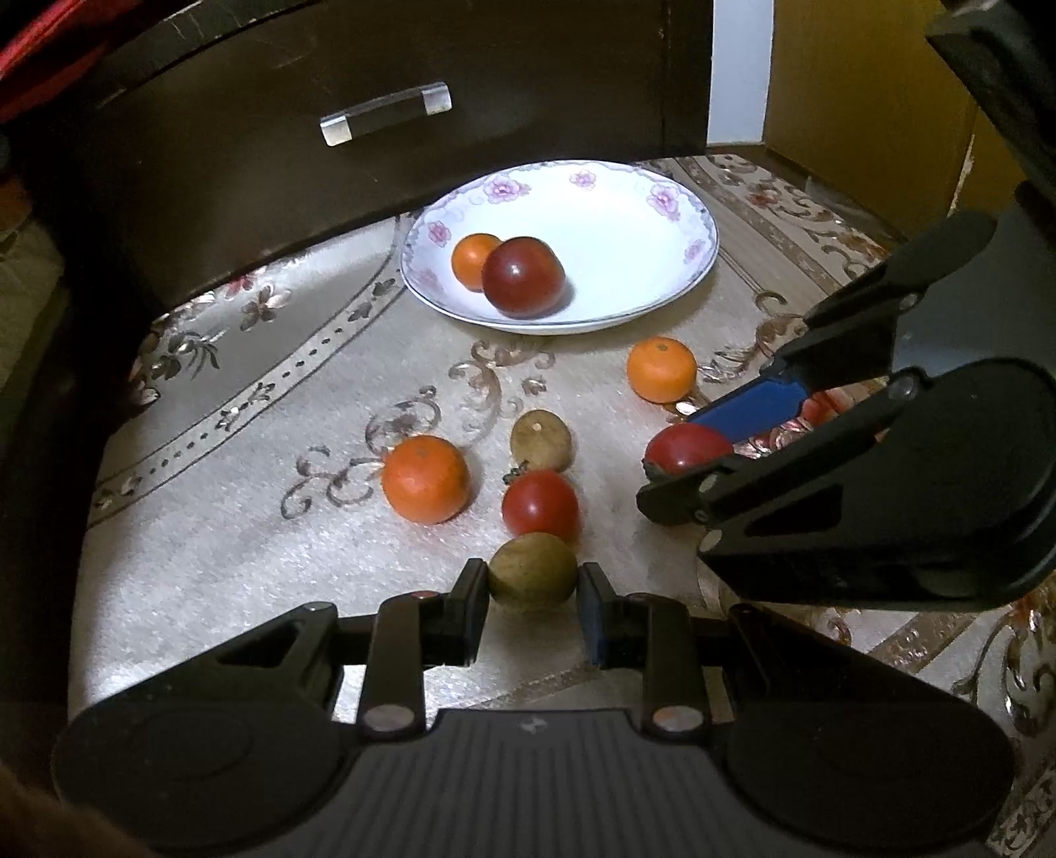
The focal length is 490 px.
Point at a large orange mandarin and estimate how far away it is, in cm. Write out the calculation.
Location: (423, 474)
Opposite edges: (381, 479), (469, 479)
Apparent size = 469 − 381 = 88 px
Actual size ≈ 3.4 cm
Depth = focal length × actual size ÷ apparent size = 490 × 3.4 ÷ 88 = 18.9 cm
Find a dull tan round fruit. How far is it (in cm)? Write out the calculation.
Location: (533, 570)
Opposite edges: (489, 571), (576, 571)
Apparent size = 576 − 489 = 87 px
Actual size ≈ 2.6 cm
Depth = focal length × actual size ÷ apparent size = 490 × 2.6 ÷ 87 = 14.6 cm
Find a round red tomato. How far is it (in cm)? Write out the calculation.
Location: (540, 501)
Opposite edges: (503, 499), (578, 507)
Apparent size = √((578 − 503)² + (507 − 499)²) = 75 px
Actual size ≈ 2.7 cm
Depth = focal length × actual size ÷ apparent size = 490 × 2.7 ÷ 75 = 17.6 cm
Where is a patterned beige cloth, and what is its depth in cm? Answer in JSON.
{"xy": [239, 505], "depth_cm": 20.6}
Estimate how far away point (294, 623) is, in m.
0.087
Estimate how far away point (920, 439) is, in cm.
7.0
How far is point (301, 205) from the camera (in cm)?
29.6
